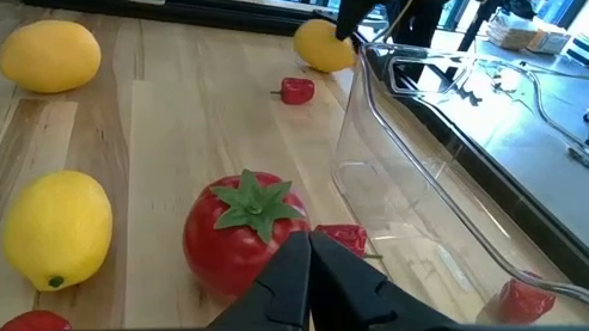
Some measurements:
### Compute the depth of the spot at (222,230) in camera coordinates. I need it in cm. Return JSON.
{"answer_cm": 18.6}

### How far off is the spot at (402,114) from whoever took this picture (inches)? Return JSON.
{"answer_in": 18.5}

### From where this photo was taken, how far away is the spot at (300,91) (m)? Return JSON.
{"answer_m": 0.419}

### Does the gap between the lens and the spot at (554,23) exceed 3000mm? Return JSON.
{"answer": true}

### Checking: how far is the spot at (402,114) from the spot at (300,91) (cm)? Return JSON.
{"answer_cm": 13.3}

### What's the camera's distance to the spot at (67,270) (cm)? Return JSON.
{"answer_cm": 18.0}

